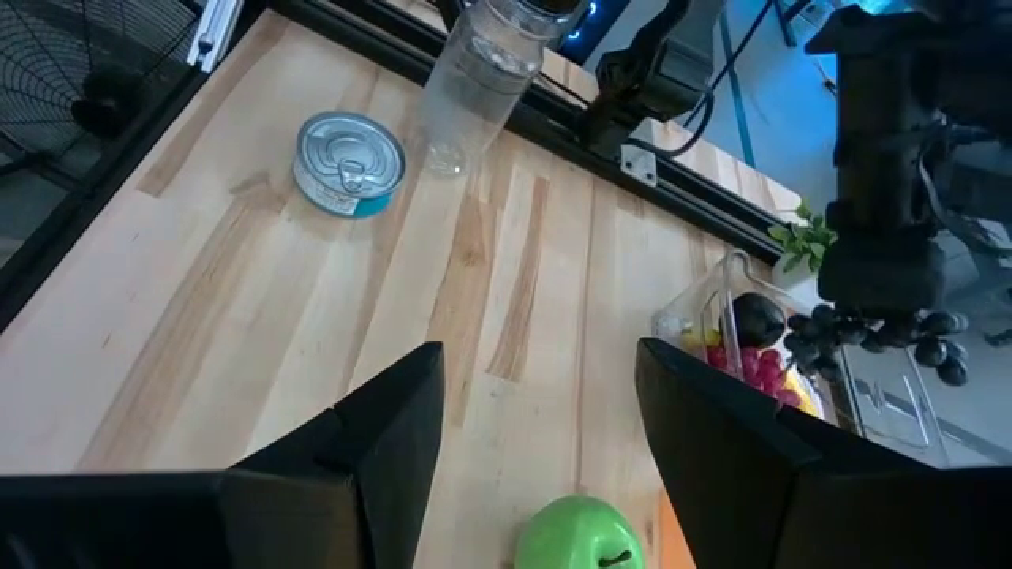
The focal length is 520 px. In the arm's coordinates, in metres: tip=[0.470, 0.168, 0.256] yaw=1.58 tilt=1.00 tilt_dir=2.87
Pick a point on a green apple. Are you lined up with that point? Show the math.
Green apple: pixel (577, 536)
Going straight down, the gripper lands at: (348, 529)
Offset right in the picture ≈ 0.126 m
Offset up in the picture ≈ -0.003 m
Picture right, in the arm's axes = (cos(yaw), sin(yaw)) = (cos(1.58), sin(1.58)) = (-0.009, 1.000)
Picture up, in the arm's axes = (-sin(yaw), cos(yaw)) = (-1.000, -0.009)
Move = offset right * picture right + offset up * picture up = 0.126 * (-0.009, 1.000) + (-0.003) * (-1.000, -0.009) = (0.002, 0.126) m
New position = tip + move = (0.470, 0.168) + (0.002, 0.126) = (0.472, 0.294) m
Length of the move = sqrt(0.002^2 + 0.126^2) = 0.126 m
Lined up (within 0.02 m)? 0.126 >= 0.02, so no
